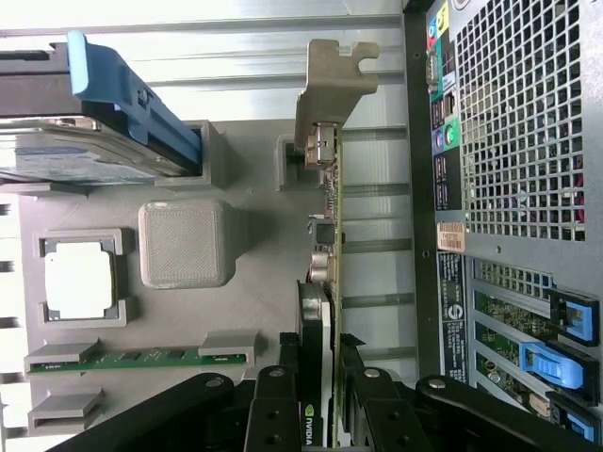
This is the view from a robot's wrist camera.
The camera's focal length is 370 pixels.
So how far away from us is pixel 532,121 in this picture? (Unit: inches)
approx. 5.9 in
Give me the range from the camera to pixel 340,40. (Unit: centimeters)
approx. 26.2 cm
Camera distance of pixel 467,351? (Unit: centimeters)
approx. 25.4 cm
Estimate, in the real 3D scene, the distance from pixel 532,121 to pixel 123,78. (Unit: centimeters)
approx. 15.4 cm
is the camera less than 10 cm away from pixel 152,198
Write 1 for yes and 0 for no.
0
